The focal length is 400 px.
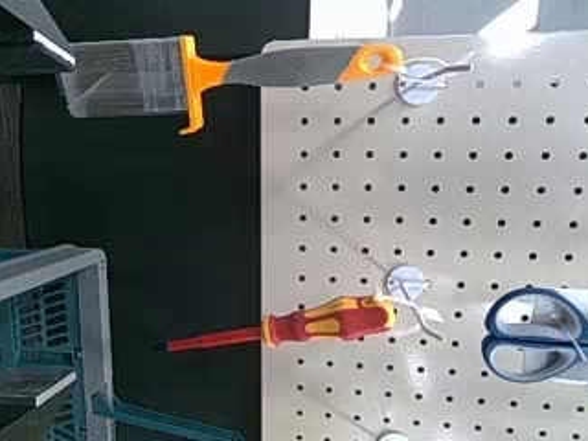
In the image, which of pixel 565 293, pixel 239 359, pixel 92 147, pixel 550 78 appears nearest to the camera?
pixel 565 293

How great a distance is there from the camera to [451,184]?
0.355 m

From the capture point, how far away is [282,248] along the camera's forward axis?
0.377 m

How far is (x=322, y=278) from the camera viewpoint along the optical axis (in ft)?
1.243

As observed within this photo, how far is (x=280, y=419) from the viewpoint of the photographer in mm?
409

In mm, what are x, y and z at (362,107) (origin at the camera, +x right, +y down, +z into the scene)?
(59, -98, 350)

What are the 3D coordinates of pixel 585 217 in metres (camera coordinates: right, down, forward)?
(0.246, -0.002, 0.351)

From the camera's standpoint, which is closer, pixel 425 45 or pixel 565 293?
pixel 565 293

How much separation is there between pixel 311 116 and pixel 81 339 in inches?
10.37

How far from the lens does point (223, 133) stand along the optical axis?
1.232ft

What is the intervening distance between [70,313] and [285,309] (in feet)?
0.618

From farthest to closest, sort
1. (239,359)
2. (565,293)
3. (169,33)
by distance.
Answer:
1. (239,359)
2. (169,33)
3. (565,293)

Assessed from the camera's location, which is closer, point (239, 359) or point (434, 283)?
point (434, 283)

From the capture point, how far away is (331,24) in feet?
1.157

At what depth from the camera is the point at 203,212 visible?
39.1 centimetres

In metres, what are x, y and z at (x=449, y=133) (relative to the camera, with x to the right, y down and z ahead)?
(0.132, -0.075, 0.348)

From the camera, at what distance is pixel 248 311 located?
40.6 centimetres

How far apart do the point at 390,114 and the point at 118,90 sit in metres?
0.219

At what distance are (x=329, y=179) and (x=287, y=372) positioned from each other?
197mm

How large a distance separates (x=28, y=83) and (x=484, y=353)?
473 mm

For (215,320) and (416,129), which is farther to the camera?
(215,320)

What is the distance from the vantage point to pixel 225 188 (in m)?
0.385
